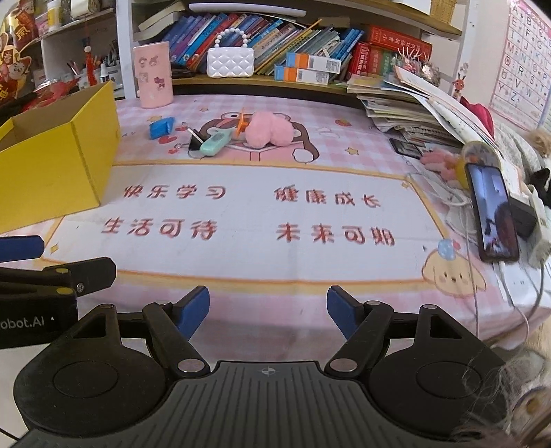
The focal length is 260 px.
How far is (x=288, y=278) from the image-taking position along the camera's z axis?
0.744 ft

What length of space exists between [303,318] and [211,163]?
25.0cm

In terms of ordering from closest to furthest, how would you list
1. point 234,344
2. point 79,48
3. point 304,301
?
1. point 234,344
2. point 304,301
3. point 79,48

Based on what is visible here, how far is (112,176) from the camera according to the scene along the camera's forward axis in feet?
1.039

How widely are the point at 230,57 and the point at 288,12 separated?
20.4cm

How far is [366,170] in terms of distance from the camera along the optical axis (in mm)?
379

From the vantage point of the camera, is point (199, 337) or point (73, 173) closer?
point (199, 337)

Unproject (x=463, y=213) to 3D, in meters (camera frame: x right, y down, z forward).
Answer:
(0.285, -0.017, 0.318)

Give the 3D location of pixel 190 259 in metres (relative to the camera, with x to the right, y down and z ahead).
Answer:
(-0.079, 0.033, 0.232)

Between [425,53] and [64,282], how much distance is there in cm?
91.1

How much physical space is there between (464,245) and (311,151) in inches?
10.68

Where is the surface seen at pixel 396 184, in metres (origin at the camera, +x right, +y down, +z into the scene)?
(0.183, -0.059, 0.359)

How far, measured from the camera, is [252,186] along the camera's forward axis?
12.60 inches

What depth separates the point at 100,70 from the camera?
0.608 m

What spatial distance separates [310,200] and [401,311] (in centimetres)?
16.4

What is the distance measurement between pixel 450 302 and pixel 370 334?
0.715ft

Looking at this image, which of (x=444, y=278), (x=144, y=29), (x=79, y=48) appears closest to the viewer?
(x=444, y=278)

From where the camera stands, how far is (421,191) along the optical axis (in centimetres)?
35.6

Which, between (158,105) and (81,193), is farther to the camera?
(158,105)

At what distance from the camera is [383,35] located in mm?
557

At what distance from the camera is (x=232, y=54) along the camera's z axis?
55.7 cm

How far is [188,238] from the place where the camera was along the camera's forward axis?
0.250 metres

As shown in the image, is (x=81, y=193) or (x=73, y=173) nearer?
(x=73, y=173)
